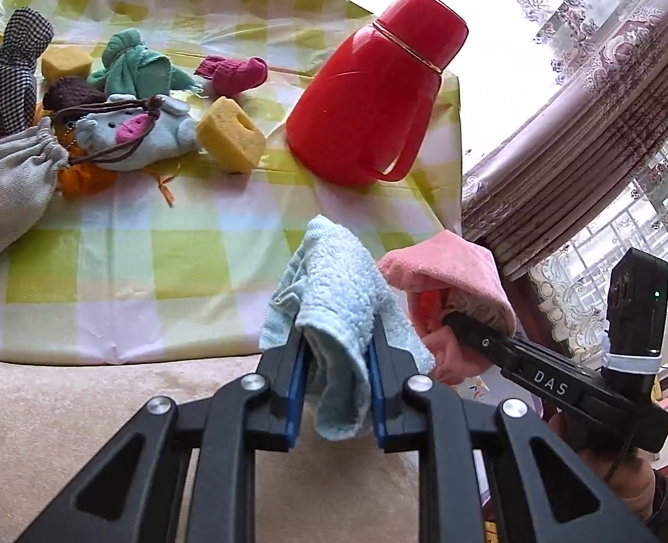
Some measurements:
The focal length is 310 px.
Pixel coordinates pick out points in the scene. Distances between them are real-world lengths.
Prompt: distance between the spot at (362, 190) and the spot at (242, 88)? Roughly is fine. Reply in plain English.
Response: Somewhere around 19 centimetres.

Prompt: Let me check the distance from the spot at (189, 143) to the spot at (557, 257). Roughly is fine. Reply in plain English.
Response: roughly 217 centimetres

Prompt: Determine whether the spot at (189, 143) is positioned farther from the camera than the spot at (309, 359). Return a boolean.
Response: true

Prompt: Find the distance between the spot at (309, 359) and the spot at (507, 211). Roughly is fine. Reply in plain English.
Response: Straight line: 165 centimetres.

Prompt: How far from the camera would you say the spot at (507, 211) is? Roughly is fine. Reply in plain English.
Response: It's about 143 centimetres away.

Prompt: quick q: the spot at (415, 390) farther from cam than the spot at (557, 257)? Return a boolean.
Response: false

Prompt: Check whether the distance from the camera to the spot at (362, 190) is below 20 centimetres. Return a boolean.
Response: false

